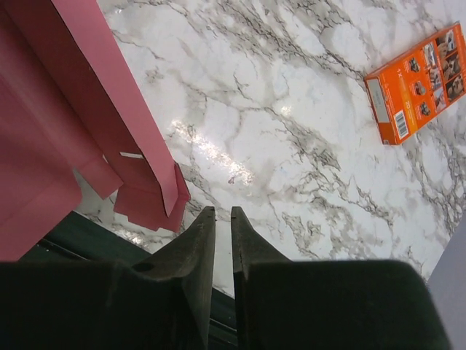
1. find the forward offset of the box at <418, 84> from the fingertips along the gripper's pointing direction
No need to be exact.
0.25 m
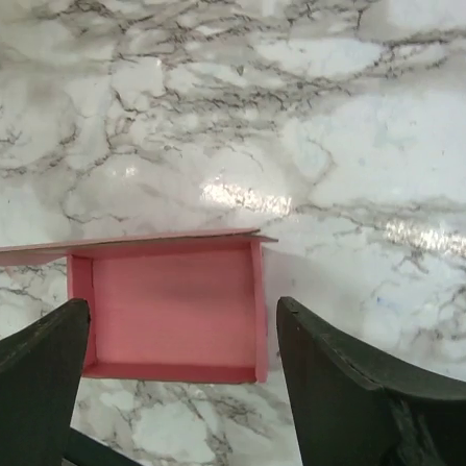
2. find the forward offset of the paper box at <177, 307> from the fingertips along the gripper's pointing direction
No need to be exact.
0.07 m
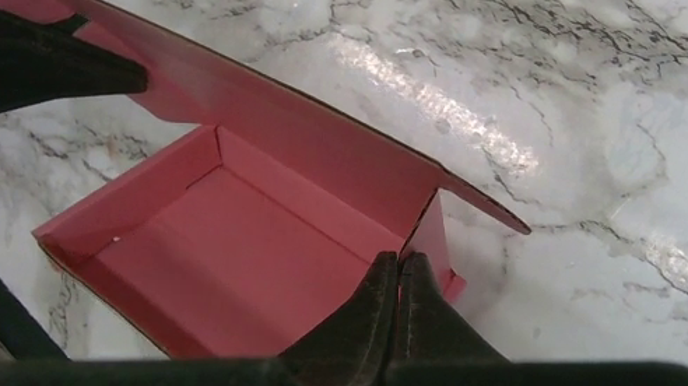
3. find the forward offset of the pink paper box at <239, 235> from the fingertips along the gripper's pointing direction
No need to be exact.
0.04 m
